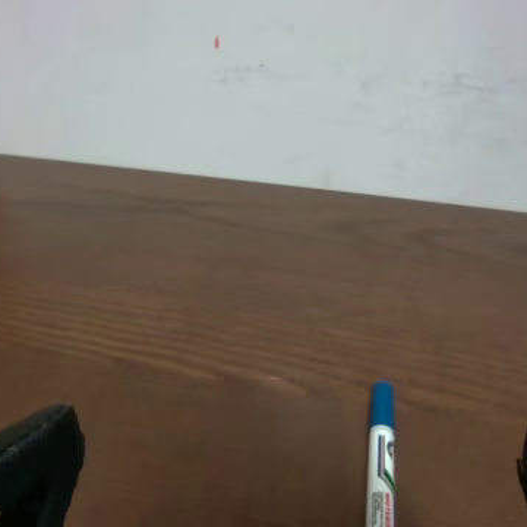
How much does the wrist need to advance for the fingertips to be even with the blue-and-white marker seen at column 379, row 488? About 101 mm
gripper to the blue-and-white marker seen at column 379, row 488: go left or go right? Right
